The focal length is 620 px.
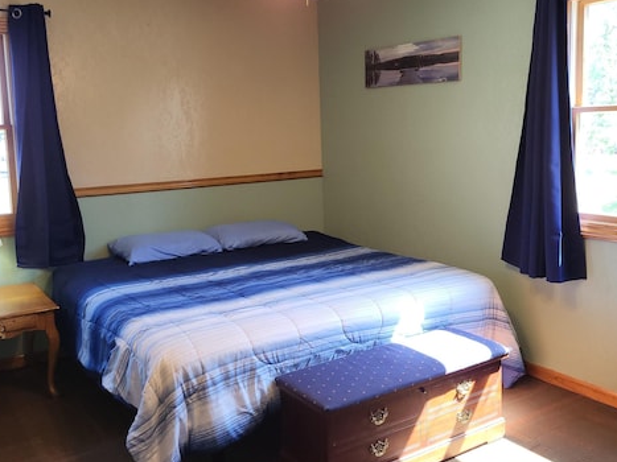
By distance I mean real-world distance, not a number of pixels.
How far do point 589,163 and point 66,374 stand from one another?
3145 millimetres

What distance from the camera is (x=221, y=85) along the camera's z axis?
4.41 meters

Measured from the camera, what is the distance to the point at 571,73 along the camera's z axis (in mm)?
3112

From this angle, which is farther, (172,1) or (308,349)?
(172,1)

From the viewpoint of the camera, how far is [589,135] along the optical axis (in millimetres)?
3157

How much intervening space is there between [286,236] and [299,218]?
0.60 meters

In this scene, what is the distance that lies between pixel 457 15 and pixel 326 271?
67.2 inches

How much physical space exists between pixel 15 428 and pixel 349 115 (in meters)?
2.93

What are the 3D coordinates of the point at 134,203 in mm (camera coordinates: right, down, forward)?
(-1161, -182, 4156)

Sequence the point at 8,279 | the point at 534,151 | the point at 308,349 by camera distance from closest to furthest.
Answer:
the point at 308,349 → the point at 534,151 → the point at 8,279

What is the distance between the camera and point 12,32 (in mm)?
3562

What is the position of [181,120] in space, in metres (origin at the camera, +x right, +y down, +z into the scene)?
(-0.88, -0.76, 4.29)

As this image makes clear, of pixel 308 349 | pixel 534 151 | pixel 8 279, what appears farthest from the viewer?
pixel 8 279

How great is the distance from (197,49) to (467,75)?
1868 millimetres

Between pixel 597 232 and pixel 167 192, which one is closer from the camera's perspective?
pixel 597 232

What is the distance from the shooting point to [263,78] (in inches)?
181

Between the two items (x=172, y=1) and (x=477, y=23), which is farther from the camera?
(x=172, y=1)

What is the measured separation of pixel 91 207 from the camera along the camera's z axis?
13.1ft

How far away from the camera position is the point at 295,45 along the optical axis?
15.4 ft

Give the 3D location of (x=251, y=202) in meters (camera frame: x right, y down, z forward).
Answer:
(-0.42, -0.21, 4.64)

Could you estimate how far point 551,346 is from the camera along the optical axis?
3370 millimetres

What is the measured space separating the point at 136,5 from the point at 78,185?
1.23 metres

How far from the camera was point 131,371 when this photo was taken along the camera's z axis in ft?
8.38
